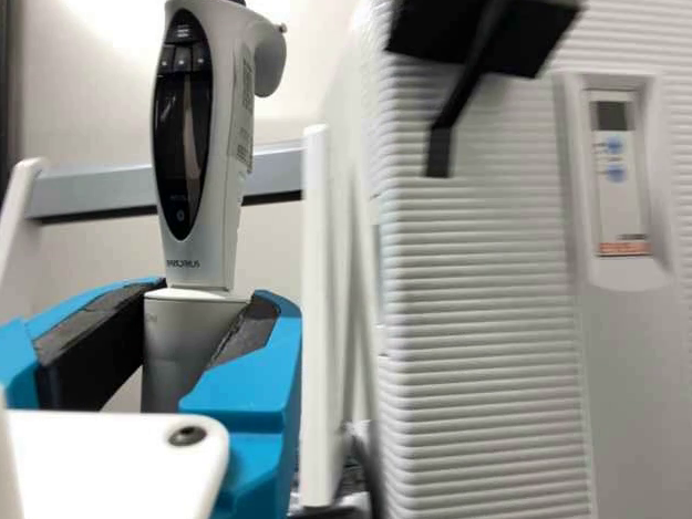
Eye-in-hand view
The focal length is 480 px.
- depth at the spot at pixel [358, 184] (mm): 394
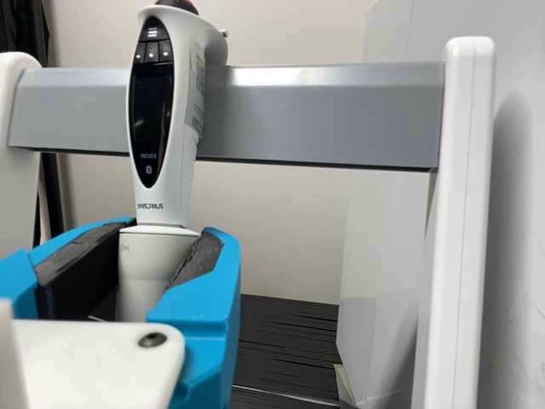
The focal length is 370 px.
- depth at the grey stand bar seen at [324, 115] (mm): 184
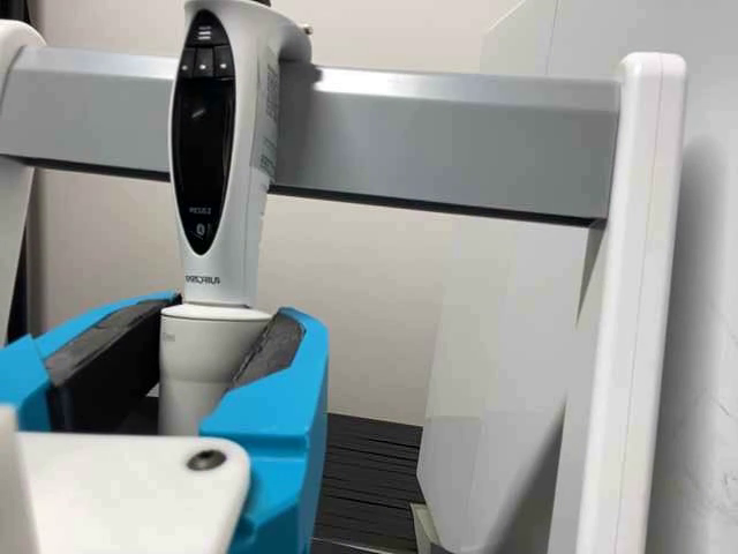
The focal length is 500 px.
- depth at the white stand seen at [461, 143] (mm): 184
